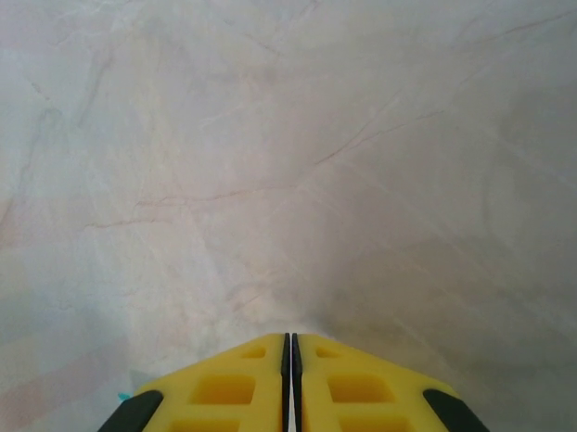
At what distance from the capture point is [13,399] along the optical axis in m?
0.28

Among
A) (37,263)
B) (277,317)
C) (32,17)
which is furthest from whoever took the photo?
(37,263)

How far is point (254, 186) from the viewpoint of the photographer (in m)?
0.11

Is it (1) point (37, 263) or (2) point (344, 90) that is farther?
(1) point (37, 263)

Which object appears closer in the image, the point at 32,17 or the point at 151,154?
the point at 151,154

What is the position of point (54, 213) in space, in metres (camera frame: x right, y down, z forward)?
(-0.121, -0.001, 0.186)

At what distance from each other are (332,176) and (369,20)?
0.04 meters

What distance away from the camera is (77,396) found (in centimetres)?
20.8

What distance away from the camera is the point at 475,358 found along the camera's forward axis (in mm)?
78

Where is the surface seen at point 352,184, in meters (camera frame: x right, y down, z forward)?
(0.015, -0.008, 0.088)

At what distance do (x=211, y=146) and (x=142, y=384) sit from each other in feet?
0.38

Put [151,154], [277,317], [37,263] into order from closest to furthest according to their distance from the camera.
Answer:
1. [277,317]
2. [151,154]
3. [37,263]

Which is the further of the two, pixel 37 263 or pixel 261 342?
pixel 37 263

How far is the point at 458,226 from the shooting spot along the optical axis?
7.6cm

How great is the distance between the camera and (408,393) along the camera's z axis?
62mm

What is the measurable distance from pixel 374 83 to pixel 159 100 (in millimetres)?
77

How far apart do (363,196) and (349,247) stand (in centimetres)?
1.3

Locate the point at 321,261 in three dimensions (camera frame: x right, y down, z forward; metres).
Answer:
(0.009, 0.012, 0.097)

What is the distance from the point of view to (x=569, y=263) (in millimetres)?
66

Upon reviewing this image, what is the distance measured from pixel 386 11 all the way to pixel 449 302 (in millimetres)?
64

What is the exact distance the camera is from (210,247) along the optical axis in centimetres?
12.1

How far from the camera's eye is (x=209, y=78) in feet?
0.36

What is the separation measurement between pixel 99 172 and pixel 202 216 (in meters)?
0.06
